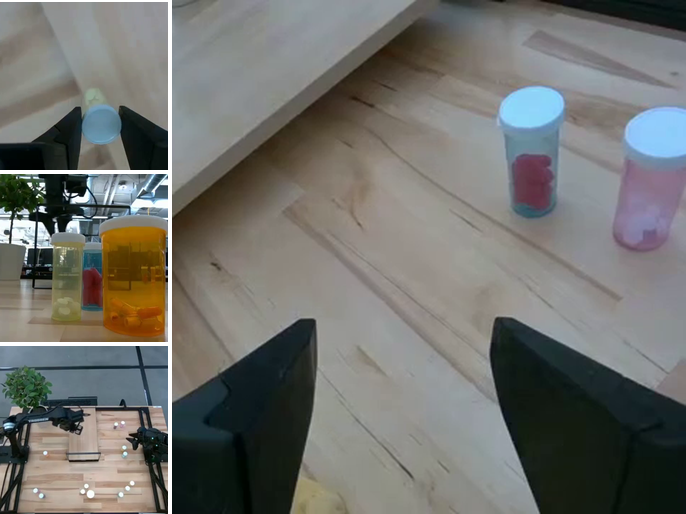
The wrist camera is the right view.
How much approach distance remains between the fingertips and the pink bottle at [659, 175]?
7.7 centimetres
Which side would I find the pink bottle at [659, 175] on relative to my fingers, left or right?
right
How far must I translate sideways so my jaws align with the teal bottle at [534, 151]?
right by 6.3 centimetres
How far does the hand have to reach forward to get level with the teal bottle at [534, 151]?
11.0 centimetres
